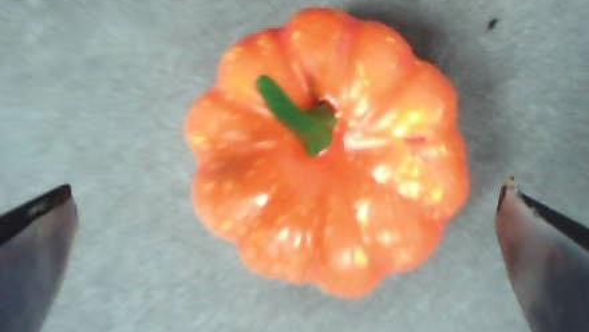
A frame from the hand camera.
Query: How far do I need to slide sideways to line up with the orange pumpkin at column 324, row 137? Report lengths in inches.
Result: 0.4 to the right
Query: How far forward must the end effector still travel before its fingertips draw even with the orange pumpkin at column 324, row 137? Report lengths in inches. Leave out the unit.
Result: 1.1
